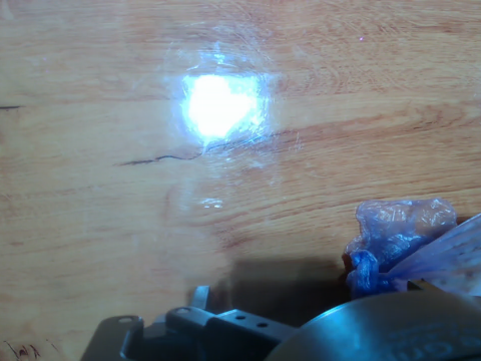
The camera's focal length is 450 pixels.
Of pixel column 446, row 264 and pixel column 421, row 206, pixel column 446, row 264 is higher.
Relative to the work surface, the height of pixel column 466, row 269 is 10.9 cm.
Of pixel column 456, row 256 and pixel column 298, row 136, pixel column 456, row 256 is higher.
